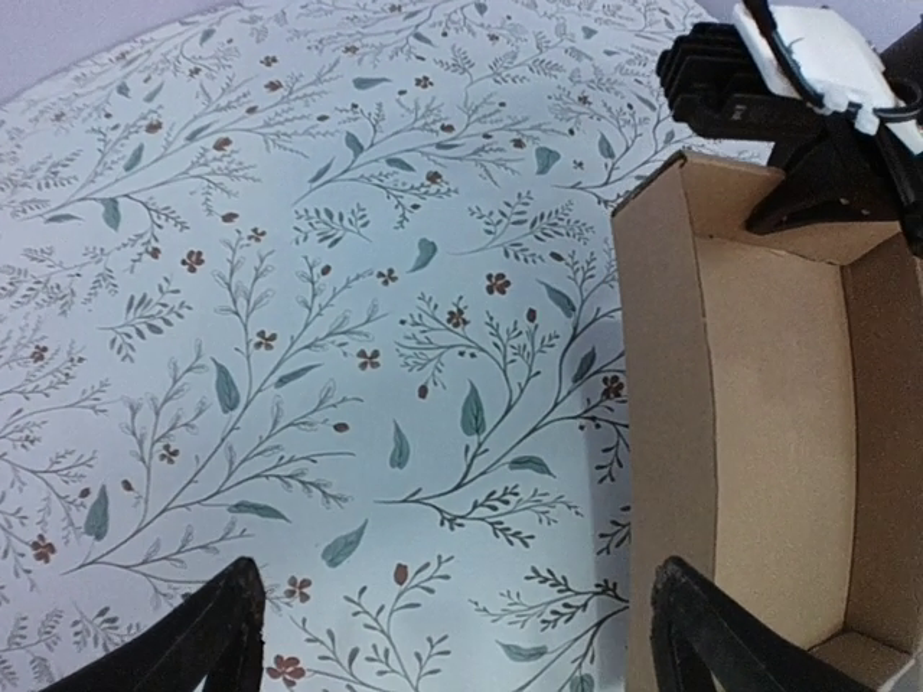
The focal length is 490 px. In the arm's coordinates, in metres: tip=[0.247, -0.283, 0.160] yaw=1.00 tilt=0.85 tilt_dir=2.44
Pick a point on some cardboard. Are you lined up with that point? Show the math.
Cardboard: pixel (773, 346)
Where the gripper would land, going straight down: (412, 561)
Error right in the picture ≈ 0.181 m
Error up in the picture ≈ 0.098 m
Picture right, in the arm's axes = (cos(yaw), sin(yaw)) = (cos(1.00), sin(1.00)) = (0.540, 0.841)
Picture up, in the arm's axes = (-sin(yaw), cos(yaw)) = (-0.841, 0.540)
Move = error right × picture right + error up × picture up = 0.181 × (0.540, 0.841) + 0.098 × (-0.841, 0.540) = (0.015, 0.205) m
Target = tip + move = (0.247, -0.283) + (0.015, 0.205) = (0.262, -0.078) m
Length of the move = √(0.015² + 0.205²) = 0.206 m
Lined up (within 0.02 m)? 0.206 ≥ 0.02, so no
